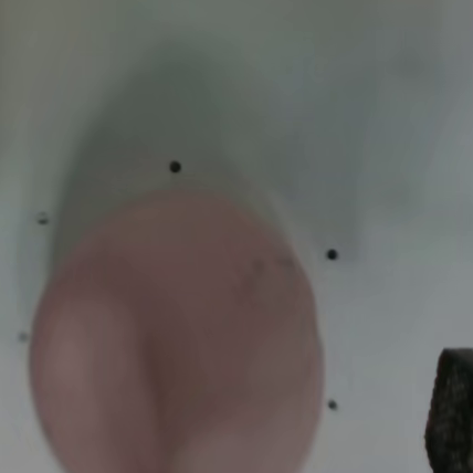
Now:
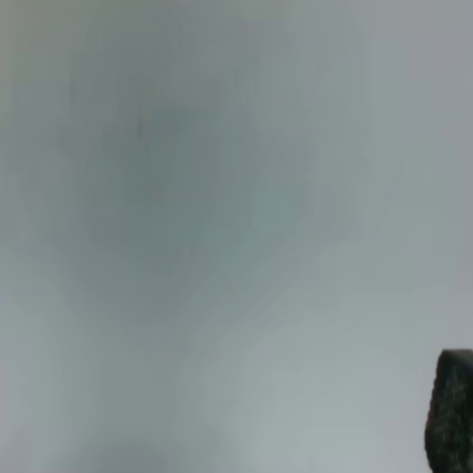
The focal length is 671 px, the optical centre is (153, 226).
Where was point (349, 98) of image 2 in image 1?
out of view
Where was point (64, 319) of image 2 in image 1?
out of view
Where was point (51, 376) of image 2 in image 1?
out of view
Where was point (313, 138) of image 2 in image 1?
out of view
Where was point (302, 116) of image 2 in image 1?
out of view
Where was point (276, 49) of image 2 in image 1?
out of view
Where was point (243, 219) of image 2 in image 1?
out of view
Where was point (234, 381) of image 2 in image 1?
out of view
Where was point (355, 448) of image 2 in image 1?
out of view
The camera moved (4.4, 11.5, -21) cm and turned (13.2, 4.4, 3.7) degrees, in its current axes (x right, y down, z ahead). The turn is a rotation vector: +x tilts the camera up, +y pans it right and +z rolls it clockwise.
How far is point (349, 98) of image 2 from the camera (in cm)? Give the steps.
Match in image 1: out of view, so can't triangulate
Estimated depth ≈ 38.5 cm
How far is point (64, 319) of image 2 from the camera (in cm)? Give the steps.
Match in image 1: out of view, so can't triangulate
Estimated depth ≈ 38.2 cm
